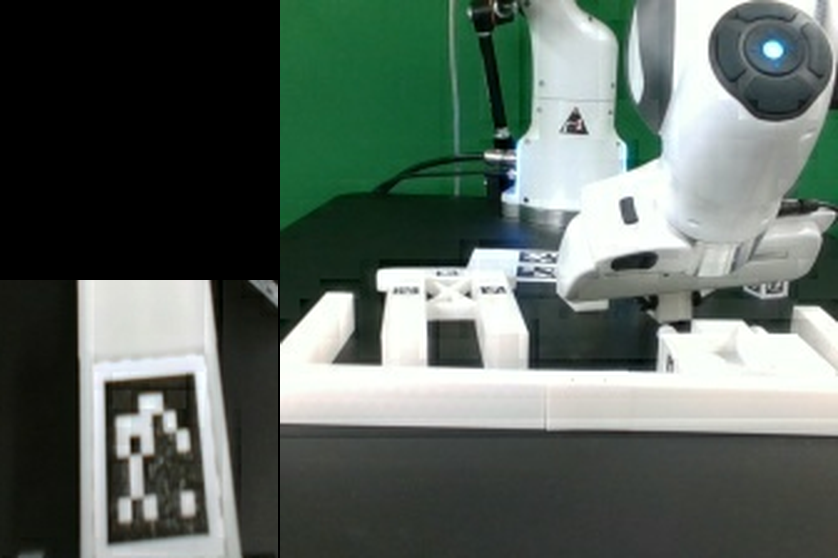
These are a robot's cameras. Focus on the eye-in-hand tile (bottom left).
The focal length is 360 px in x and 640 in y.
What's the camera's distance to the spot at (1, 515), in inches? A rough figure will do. I'd say 4 inches.
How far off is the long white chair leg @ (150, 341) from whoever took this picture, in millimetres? That's 80 millimetres.
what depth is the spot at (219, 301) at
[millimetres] Around 125 millimetres.
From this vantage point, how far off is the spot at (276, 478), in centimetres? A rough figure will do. The spot at (276, 478) sits about 11 centimetres away.
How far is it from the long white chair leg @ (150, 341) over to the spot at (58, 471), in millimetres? roughly 38 millimetres
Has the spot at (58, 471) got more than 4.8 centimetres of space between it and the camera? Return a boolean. True
